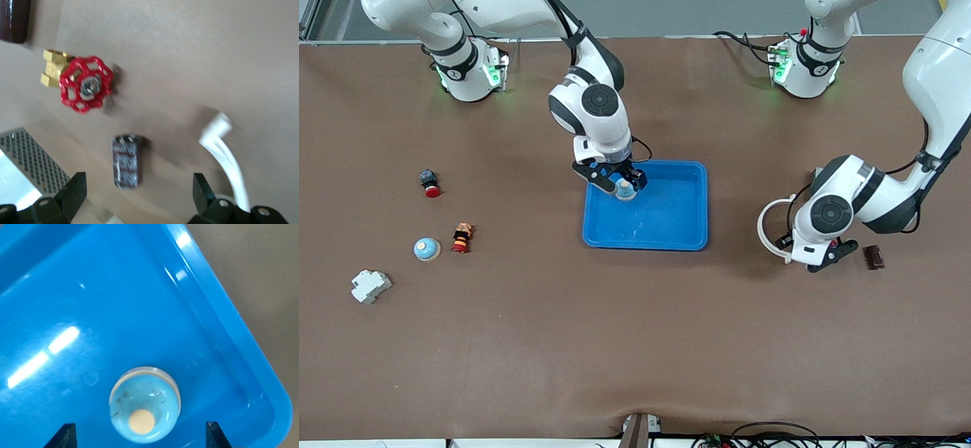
which of the light-blue bell at (144, 405) and pixel (101, 330) does the camera see from farther away
pixel (101, 330)
What's farther from the viewpoint: the blue plastic tray at (222, 327) or pixel (99, 269)?
pixel (99, 269)
I'm checking: pixel (27, 320) further than 3 inches from the camera? True or false?
true
I'd like the distance from the camera to pixel (107, 358).
~8.1 inches
What is the Euclidean distance between the light-blue bell at (144, 405) and the blue plastic tray at (222, 327)?
~3.4 inches
How far away does pixel (291, 279) sit from the point where this was shot?
~7.4 inches
How far back from the lens is pixel (167, 368)?
~8.0 inches
Estimate depth: pixel (233, 413).
~7.9 inches
